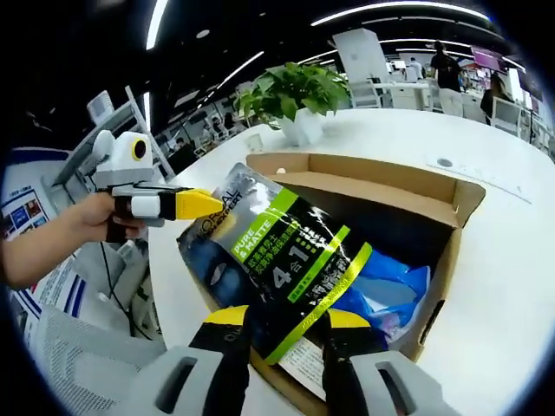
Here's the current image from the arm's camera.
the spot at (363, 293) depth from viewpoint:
0.12 m
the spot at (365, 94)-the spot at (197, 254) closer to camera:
the spot at (197, 254)
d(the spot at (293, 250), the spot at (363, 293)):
0.06 m
